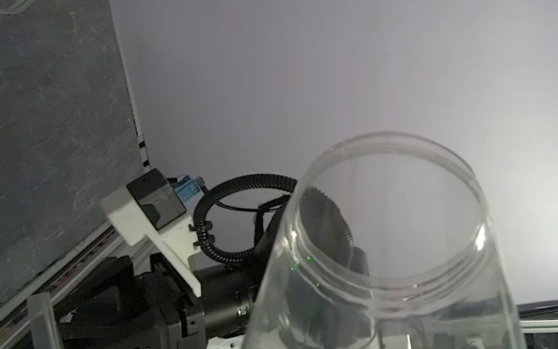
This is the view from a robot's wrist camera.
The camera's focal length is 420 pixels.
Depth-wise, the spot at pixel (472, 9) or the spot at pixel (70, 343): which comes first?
The closer one is the spot at pixel (70, 343).
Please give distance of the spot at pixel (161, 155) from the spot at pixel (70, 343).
They're about 452 mm apart.
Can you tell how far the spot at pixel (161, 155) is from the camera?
Depth: 783 mm.
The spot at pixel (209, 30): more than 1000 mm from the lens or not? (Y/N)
N
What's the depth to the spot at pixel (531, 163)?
Around 664 mm.
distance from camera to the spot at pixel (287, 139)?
734 mm from the camera.
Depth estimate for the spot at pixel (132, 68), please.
Roughly 738 mm.
